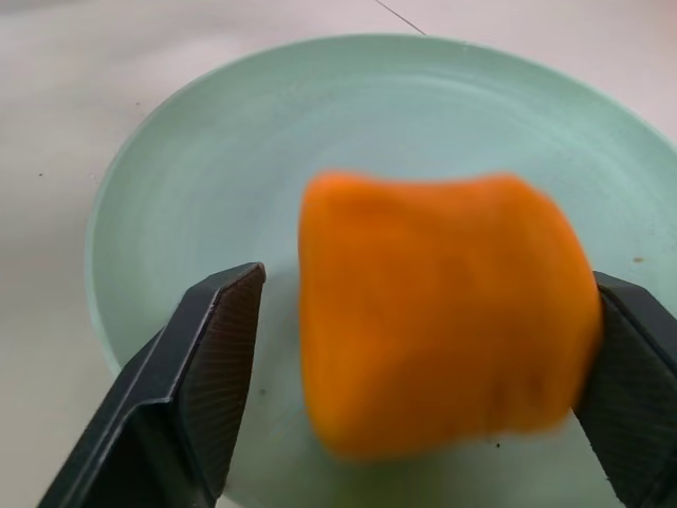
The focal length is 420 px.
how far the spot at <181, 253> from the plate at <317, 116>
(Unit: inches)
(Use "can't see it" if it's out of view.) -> about 3.3in
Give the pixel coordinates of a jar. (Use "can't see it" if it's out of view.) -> can't see it
